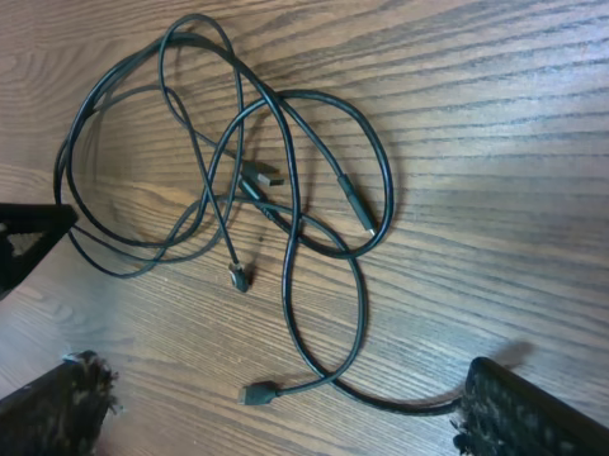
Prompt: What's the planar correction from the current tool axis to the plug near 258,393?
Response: left by 27 mm / down by 179 mm

